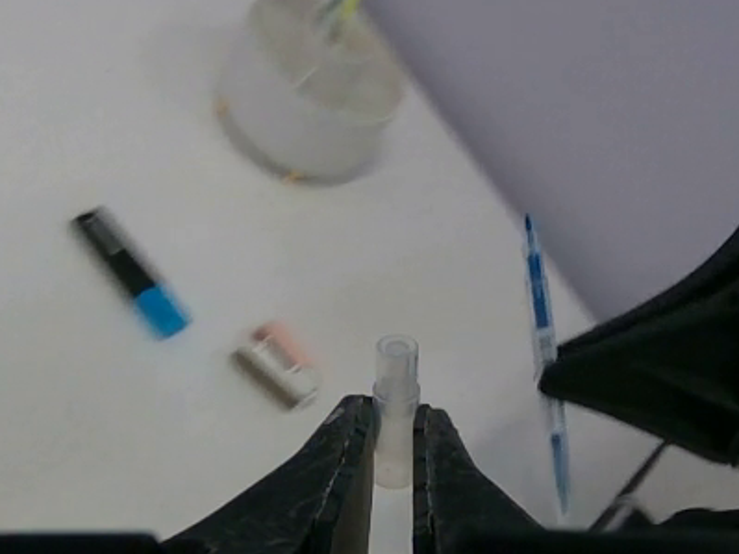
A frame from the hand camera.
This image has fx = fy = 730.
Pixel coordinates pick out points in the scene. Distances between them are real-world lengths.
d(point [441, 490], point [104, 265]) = 0.464 m
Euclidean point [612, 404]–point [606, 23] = 0.556 m
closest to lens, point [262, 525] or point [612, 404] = point [262, 525]
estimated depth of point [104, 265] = 0.516 m
